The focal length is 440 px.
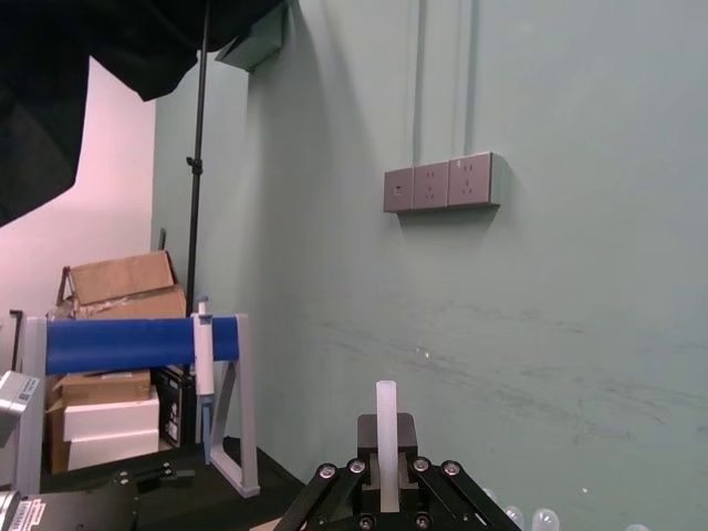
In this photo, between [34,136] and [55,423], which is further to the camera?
[55,423]

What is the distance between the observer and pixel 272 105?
1.407 m

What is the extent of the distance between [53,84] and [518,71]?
1.147m

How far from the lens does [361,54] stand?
106.1cm

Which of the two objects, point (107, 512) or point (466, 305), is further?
point (466, 305)

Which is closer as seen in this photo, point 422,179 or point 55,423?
point 422,179

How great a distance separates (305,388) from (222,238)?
29.89 inches

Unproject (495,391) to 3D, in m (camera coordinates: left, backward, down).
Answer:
(-0.239, -0.759, 0.207)

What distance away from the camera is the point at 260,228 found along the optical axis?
4.765ft

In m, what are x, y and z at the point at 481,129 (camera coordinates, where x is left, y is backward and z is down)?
(-0.224, -0.789, -0.259)

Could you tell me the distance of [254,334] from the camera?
1.473 meters

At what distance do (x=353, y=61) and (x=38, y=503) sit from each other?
1050 mm

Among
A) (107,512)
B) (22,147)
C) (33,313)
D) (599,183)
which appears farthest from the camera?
(33,313)

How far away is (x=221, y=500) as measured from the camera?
65.8cm

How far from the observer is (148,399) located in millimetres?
1679

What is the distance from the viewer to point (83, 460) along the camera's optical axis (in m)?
1.541

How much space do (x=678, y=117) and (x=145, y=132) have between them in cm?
256.2

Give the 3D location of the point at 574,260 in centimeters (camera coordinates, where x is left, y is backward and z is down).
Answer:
(-32.9, -65.8, -1.8)

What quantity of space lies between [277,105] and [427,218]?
76.7 cm

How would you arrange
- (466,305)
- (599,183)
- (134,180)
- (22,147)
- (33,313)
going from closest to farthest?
1. (599,183)
2. (466,305)
3. (22,147)
4. (33,313)
5. (134,180)

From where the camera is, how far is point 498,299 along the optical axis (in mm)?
758

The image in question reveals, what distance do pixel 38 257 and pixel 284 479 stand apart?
2149mm

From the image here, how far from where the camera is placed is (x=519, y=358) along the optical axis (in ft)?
2.376
